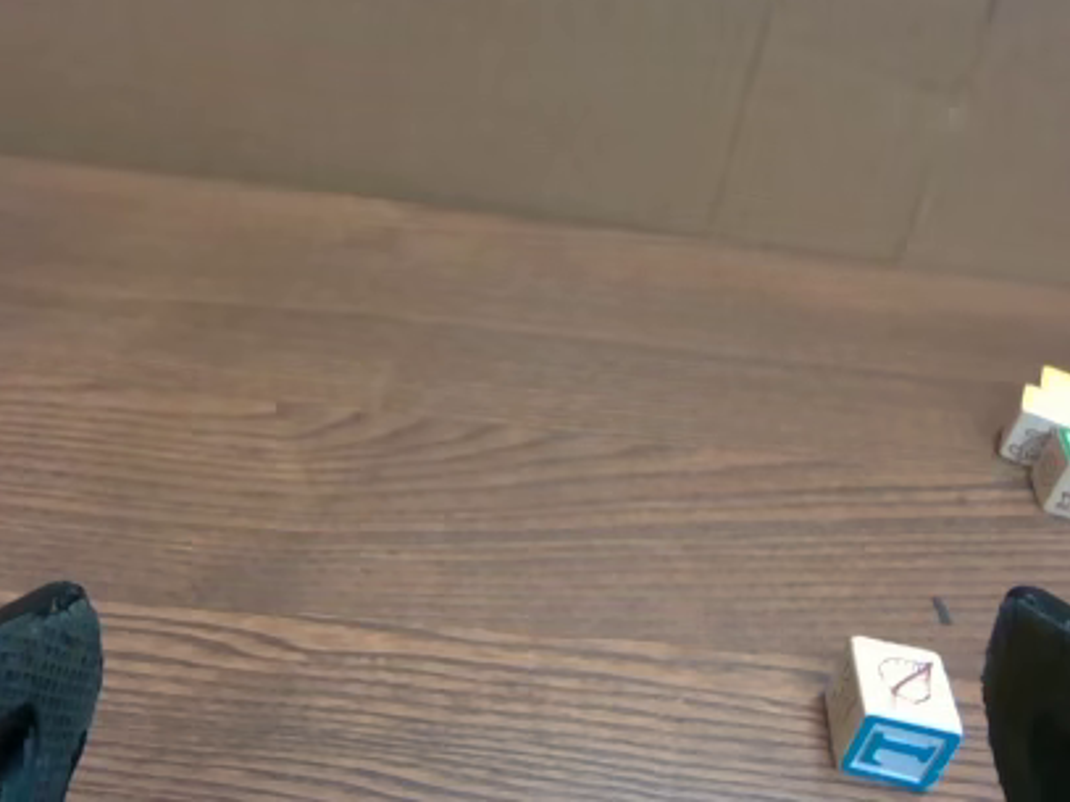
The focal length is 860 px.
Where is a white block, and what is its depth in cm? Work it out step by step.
Position in the image: (892, 719)
Endpoints: (825, 696), (961, 730)
Apparent size = √((961 - 825)² + (730 - 696)²) = 140 px
Actual size ≈ 4.2 cm
Depth = focal length · actual size / apparent size = 860 · 4.2 / 140 = 25.8 cm
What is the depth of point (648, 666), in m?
0.30
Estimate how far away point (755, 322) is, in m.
0.53
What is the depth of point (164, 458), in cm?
35.4
